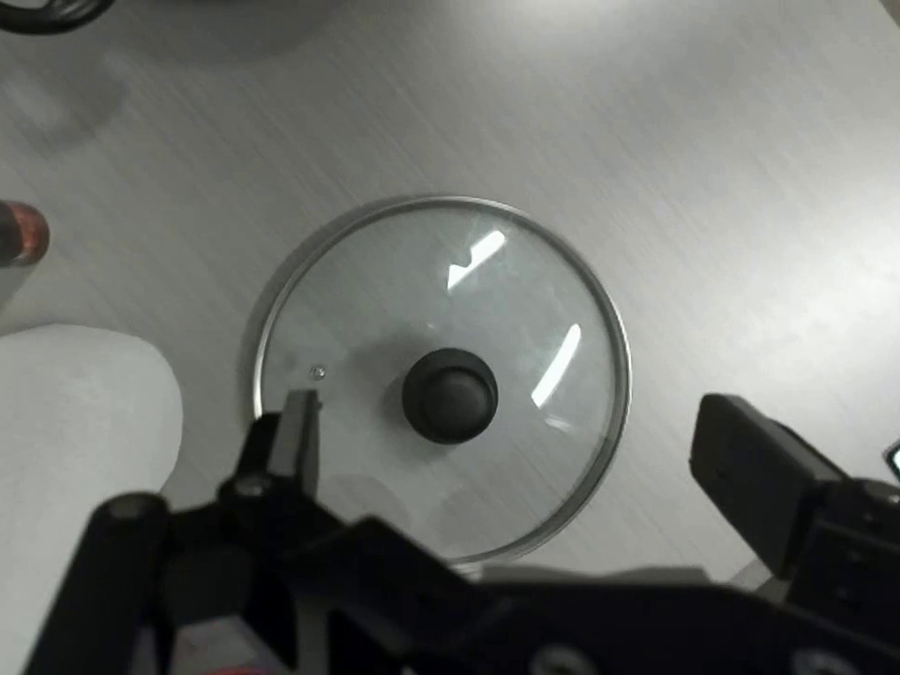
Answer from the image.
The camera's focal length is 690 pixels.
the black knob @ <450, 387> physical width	57 mm
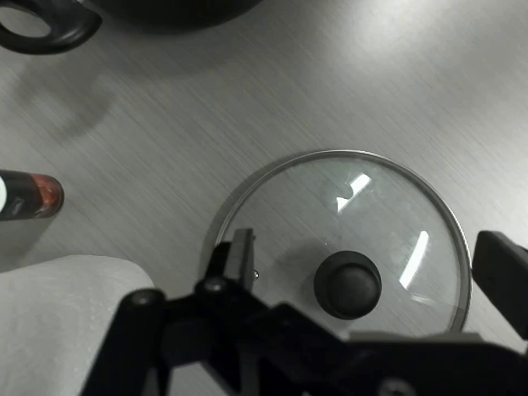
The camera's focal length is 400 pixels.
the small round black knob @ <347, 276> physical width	56 mm
